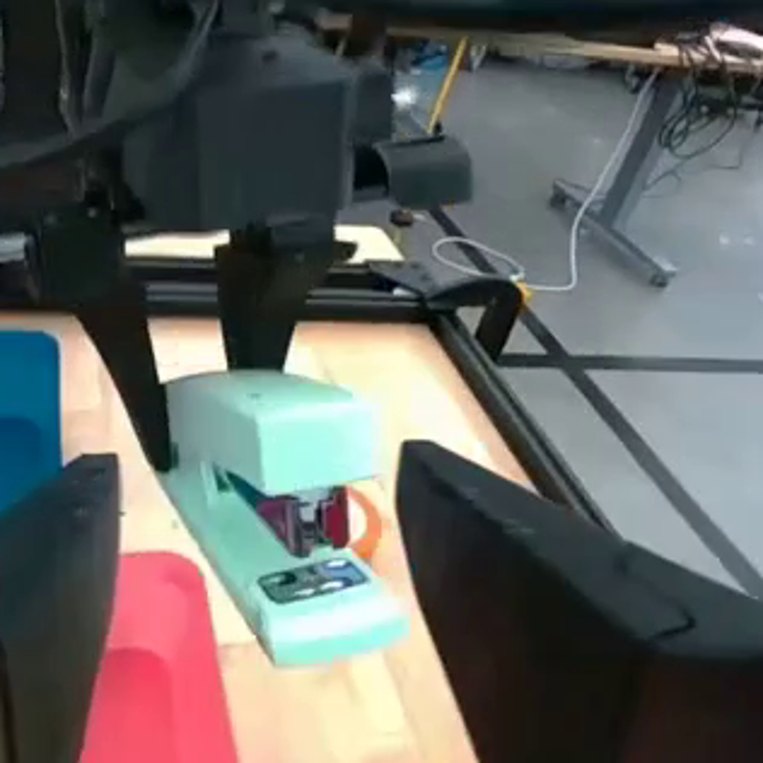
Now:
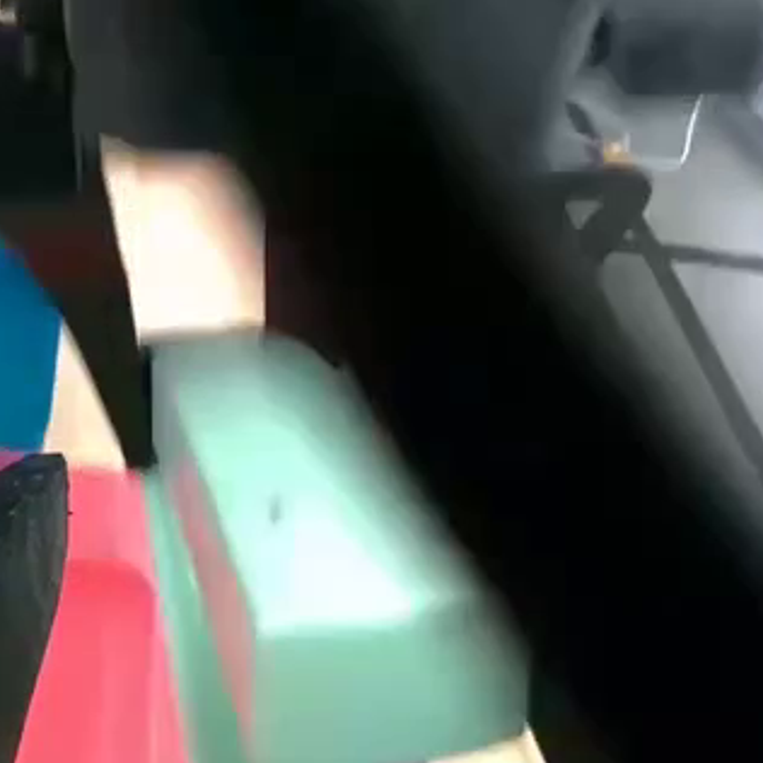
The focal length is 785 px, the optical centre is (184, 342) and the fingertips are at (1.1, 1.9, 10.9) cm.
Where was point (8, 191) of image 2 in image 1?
[72, 285]
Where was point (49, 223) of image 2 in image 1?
[101, 299]
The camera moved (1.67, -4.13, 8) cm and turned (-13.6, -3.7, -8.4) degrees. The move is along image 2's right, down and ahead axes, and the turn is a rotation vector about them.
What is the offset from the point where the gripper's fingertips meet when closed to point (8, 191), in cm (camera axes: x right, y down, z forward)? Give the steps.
Same point in image 1: (72, 285)
Lens distortion: small
Without the rotation = (72, 285) rotated by (13.6, 3.7, 8.4) degrees = (143, 79)
Parallax in x = 143 - 8 = 135 px
Pixels from centre = 143 - 184 = -41 px
Depth = (focal length * move right - pixels from centre * move ahead) / parallax = (785 * 1.67 - (-41) * 8) / 135 = (1310.95 - (-328)) / 135 = 1638.95 / 135 = 12.1 cm
Right of the camera = (x - centre x) * depth / focal length = (8 - 184) * 12.1 / 785 = -2.7 cm
Down from the camera = (y - centre y) * depth / focal length = (191 - 342) * 12.1 / 785 = -2.3 cm
From the fingertips = (right, down, depth) - fingertips = (-2.7, -2.3, 12.1) - (1.1, 1.9, 10.9) = (-3.8, -4.2, 1.2) cm
Would closing now pinch that exact spot? no
